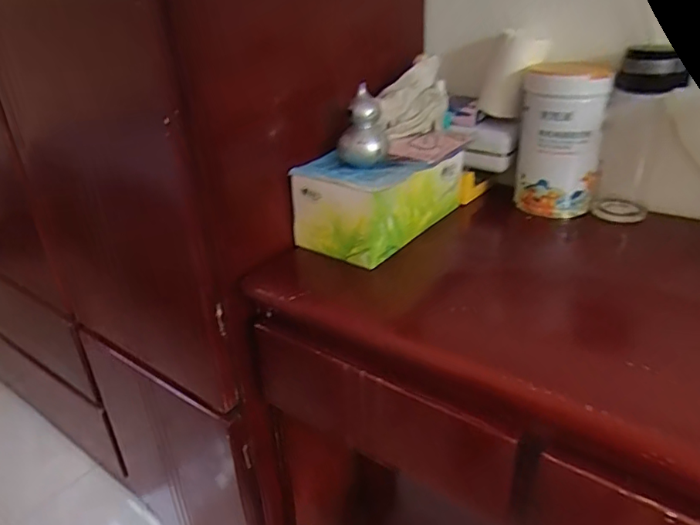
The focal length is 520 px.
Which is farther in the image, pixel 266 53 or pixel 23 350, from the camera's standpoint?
pixel 23 350

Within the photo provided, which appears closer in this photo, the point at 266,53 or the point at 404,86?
the point at 266,53

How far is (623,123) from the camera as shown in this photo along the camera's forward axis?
27.47 inches

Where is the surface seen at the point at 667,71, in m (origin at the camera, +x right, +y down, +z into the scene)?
(0.400, -0.240, 0.660)

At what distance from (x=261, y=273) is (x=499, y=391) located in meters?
0.336

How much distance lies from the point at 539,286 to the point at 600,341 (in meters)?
0.123

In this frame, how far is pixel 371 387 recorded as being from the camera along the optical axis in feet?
2.629

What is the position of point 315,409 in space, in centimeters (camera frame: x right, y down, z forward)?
(-5.2, 21.8, 77.7)

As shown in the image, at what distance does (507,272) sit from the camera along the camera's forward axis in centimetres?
80.8

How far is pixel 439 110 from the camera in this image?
30.13 inches

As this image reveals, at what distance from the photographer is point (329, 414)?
0.796 meters

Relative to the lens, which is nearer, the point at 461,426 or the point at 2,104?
the point at 2,104

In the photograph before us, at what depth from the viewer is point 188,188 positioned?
1.139 metres

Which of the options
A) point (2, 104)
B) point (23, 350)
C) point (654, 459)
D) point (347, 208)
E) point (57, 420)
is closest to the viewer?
point (654, 459)

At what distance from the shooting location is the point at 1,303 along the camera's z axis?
1.167 meters

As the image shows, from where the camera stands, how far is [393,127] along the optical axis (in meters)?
0.748

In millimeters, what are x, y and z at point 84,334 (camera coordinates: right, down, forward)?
(-474, 129, 935)

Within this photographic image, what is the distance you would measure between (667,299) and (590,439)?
452mm

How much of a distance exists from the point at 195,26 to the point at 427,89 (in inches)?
16.51

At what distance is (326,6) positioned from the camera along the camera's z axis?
2.032ft

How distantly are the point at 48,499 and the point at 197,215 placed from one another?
830 mm

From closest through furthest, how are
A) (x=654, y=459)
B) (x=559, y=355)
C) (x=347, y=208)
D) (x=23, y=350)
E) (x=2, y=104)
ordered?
(x=654, y=459), (x=347, y=208), (x=2, y=104), (x=559, y=355), (x=23, y=350)

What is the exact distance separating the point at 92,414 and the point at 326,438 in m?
1.142
